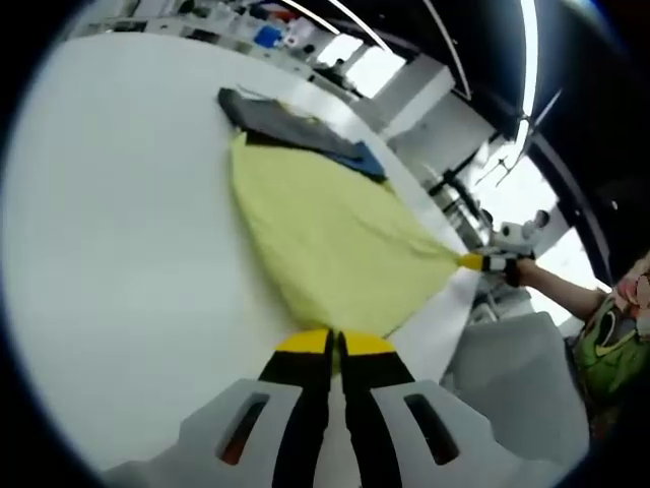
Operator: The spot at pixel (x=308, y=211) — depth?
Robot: 8.4 inches.
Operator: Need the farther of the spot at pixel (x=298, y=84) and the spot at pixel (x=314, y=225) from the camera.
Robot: The spot at pixel (x=298, y=84).
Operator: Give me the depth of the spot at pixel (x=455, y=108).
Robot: 148.3 inches.
